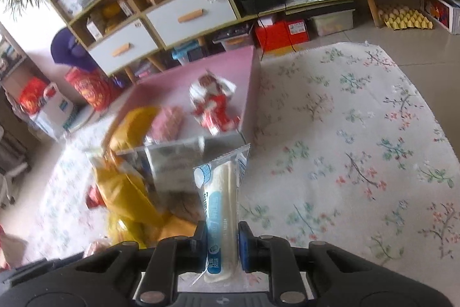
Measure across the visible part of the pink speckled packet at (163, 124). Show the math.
True size ≈ 4.5 cm
Edge pixels: (154, 120), (180, 133)
Apparent size = √((180 - 154)² + (133 - 120)²) = 29 px
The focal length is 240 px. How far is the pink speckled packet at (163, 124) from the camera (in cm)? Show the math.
Distance = focal length × true size / apparent size = 240 × 4.5 / 29 = 37.2 cm
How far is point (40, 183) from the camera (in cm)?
133.0
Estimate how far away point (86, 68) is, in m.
1.129
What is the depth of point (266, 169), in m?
0.265
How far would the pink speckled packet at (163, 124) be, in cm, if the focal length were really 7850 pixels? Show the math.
Distance = focal length × true size / apparent size = 7850 × 4.5 / 29 = 1218.1 cm
